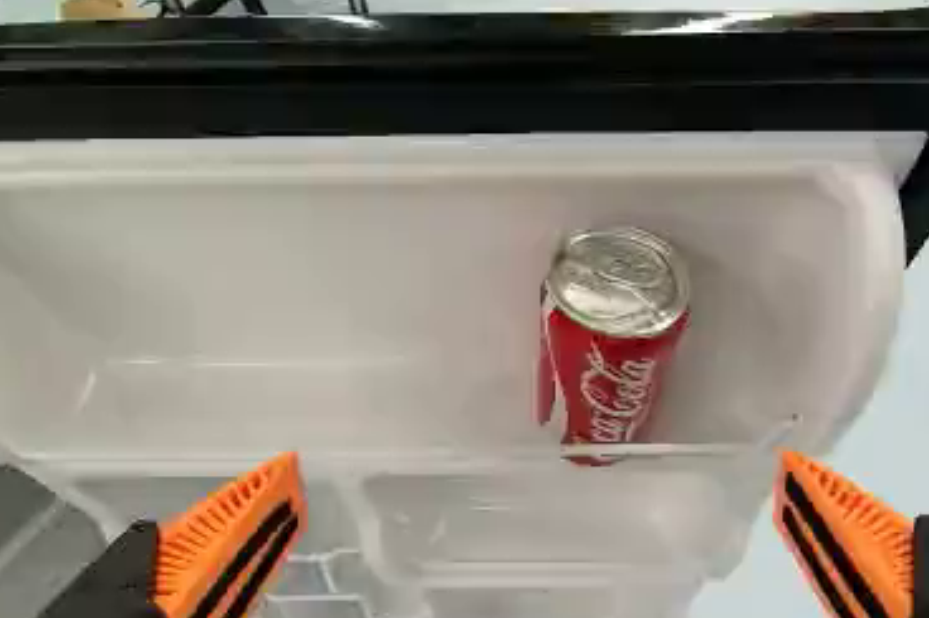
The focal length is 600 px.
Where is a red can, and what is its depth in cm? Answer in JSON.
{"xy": [607, 372], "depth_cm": 21.9}
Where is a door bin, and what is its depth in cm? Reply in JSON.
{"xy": [155, 311], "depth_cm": 28.3}
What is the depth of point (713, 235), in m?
0.245
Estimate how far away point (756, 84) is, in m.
0.195
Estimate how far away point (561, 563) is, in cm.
43.2
